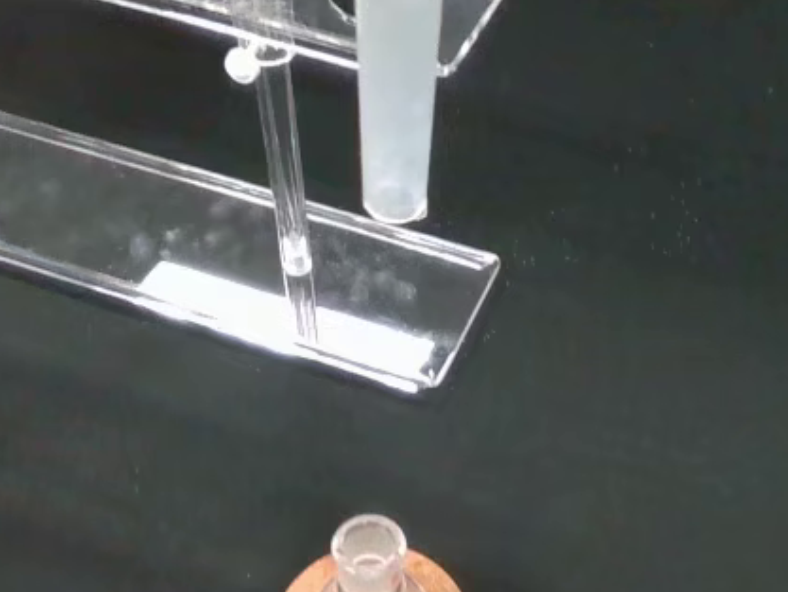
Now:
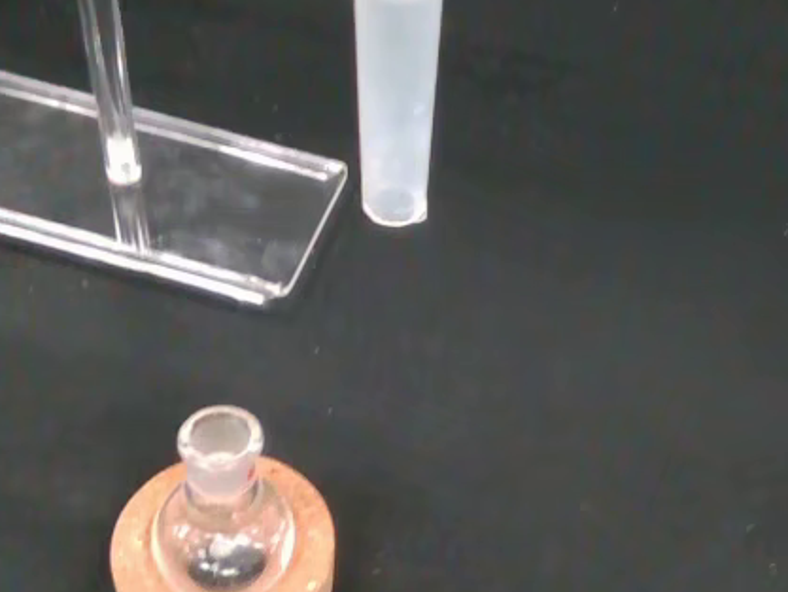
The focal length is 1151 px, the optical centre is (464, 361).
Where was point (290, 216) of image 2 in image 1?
[444, 306]
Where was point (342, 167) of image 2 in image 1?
[495, 258]
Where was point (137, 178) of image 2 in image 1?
[308, 270]
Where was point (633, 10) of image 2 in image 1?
[787, 91]
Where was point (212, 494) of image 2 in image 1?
out of view
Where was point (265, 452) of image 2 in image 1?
[409, 547]
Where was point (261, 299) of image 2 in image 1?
[415, 388]
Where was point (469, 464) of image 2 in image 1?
[601, 558]
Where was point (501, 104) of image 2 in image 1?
[649, 192]
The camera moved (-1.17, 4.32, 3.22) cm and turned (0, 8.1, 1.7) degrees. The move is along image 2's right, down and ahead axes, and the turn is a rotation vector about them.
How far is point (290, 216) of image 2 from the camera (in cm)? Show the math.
Match in image 1: (444, 306)
Lens distortion: small
Without the rotation = (444, 306) rotated by (0, -8.1, -1.7) degrees = (278, 308)
Parallax in y = 308 - 216 = 92 px
Pixels from centre = 308 - 361 = -53 px
Depth = (focal length * move down - pixels from centre * move ahead) / parallax = (1151 * 4.32 - (-53) * 3.22) / 92 = (4972.32 - (-170.66)) / 92 = 5142.98 / 92 = 55.9 cm
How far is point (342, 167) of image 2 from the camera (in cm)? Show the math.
Match in image 1: (495, 258)
Lens distortion: small
Without the rotation = (495, 258) rotated by (0, -8.1, -1.7) degrees = (329, 259)
Parallax in y = 259 - 167 = 92 px
Pixels from centre = 259 - 361 = -102 px
Depth = (focal length * move down - pixels from centre * move ahead) / parallax = (1151 * 4.32 - (-102) * 3.22) / 92 = (4972.32 - (-328.44)) / 92 = 5300.76 / 92 = 57.6 cm
